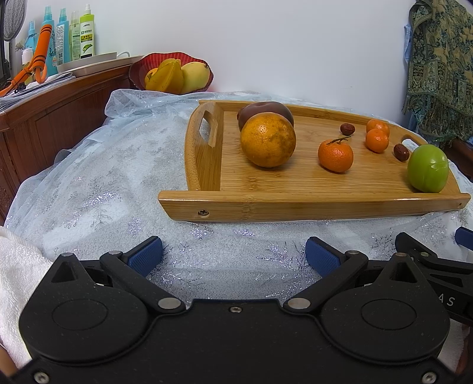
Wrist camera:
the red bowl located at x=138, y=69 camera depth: 47.9 centimeters
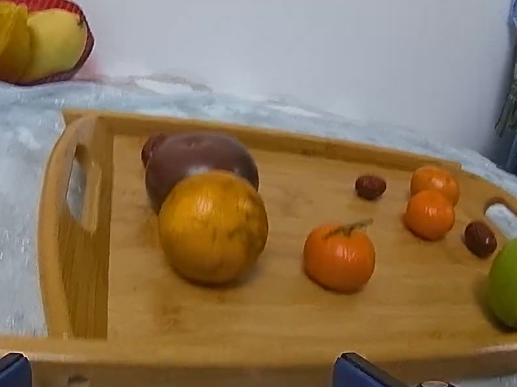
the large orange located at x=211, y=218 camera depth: 21.9 centimeters
